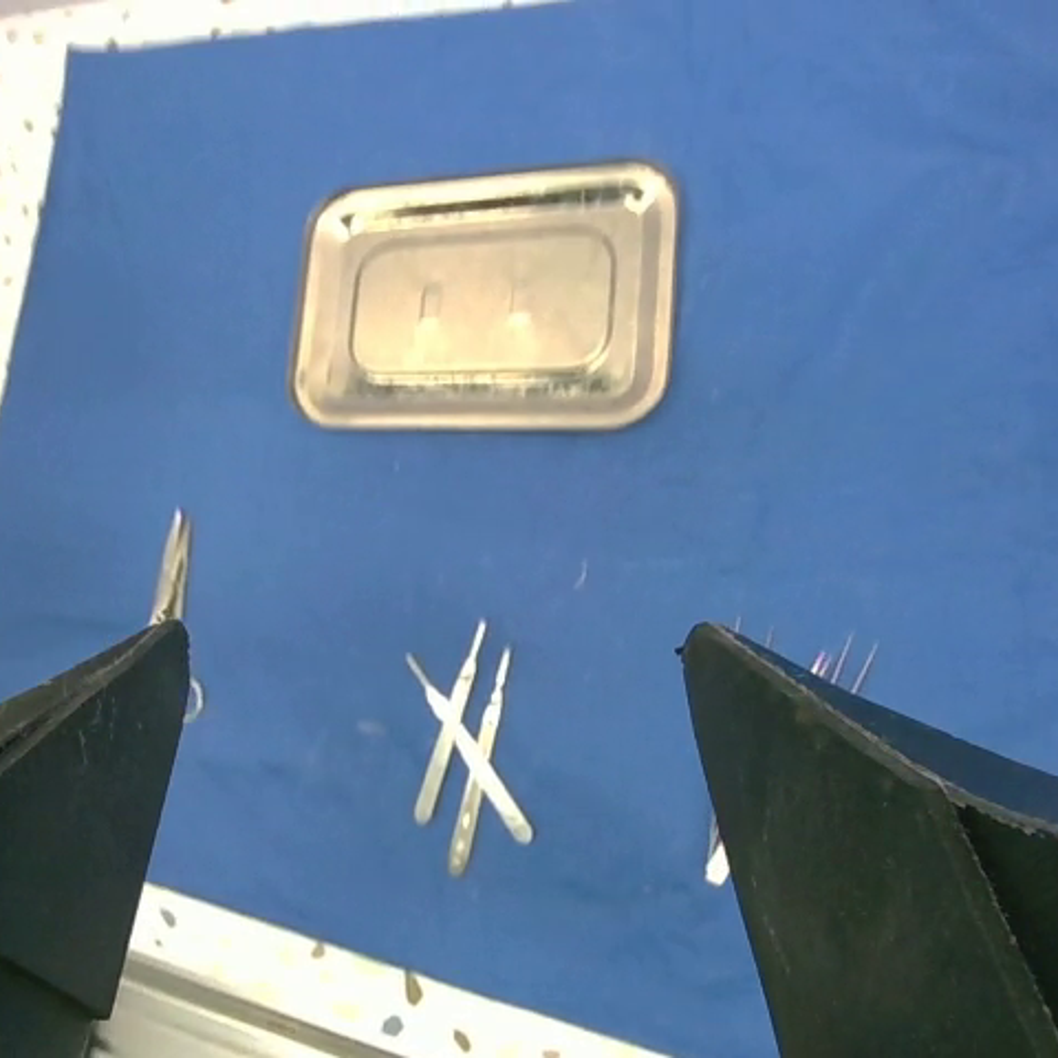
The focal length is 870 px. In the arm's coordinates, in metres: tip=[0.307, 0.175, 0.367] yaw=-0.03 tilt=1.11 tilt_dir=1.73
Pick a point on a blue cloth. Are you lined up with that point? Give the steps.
Blue cloth: pixel (882, 450)
Going straight down, the gripper lands at: (670, 696)
Gap right in the picture ≈ 0.116 m
Gap up in the picture ≈ 0.126 m
Picture right, in the arm's axes = (cos(yaw), sin(yaw)) = (cos(-0.03), sin(-0.03)) = (1.000, -0.030)
Picture up, in the arm's axes = (-sin(yaw), cos(yaw)) = (0.030, 1.000)
Move = gap right × picture right + gap up × picture up = 0.116 × (1.000, -0.030) + 0.126 × (0.030, 1.000) = (0.120, 0.123) m
Target = tip + move = (0.307, 0.175) + (0.120, 0.123) = (0.427, 0.298) m
Length of the move = √(0.120² + 0.123²) = 0.172 m
Lined up (within 0.02 m)? 0.172 ≥ 0.02, so no
